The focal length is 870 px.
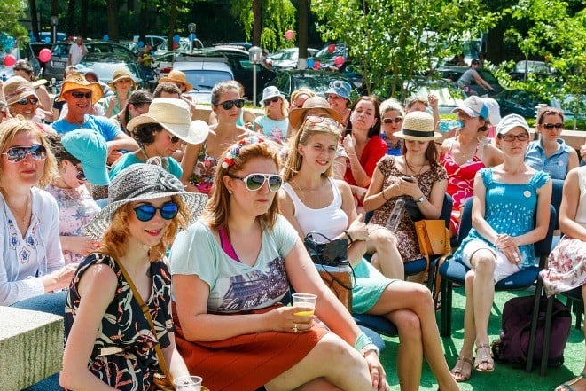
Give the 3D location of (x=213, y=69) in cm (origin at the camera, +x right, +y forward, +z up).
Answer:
(-156, 1702, 245)

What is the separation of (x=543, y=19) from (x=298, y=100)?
558 cm

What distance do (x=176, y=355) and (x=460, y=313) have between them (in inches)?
155

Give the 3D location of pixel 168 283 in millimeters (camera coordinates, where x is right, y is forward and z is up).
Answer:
(-452, 3154, -320)

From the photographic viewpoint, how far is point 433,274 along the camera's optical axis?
5973mm

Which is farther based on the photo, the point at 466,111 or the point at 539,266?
the point at 466,111

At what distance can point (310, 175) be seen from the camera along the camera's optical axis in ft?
15.8

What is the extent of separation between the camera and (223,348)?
339 cm

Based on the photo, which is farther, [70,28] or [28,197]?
[70,28]

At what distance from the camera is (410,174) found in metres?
6.08

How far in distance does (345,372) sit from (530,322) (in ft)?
8.27

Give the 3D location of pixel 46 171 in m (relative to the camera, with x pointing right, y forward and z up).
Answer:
(-1.13, 3.95, 0.11)

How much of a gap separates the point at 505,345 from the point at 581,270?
686 millimetres

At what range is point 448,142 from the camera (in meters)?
7.39

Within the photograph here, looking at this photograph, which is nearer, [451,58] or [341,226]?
[341,226]

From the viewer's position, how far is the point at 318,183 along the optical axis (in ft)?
16.0

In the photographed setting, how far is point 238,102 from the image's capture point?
21.2 ft

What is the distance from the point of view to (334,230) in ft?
15.8

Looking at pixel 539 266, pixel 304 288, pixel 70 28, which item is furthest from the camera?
pixel 70 28

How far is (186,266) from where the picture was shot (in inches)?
136

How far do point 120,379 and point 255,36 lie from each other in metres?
23.1

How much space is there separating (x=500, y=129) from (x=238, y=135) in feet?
6.08

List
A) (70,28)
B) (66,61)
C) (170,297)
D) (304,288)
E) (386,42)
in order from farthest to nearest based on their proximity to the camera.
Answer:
(70,28)
(66,61)
(386,42)
(304,288)
(170,297)
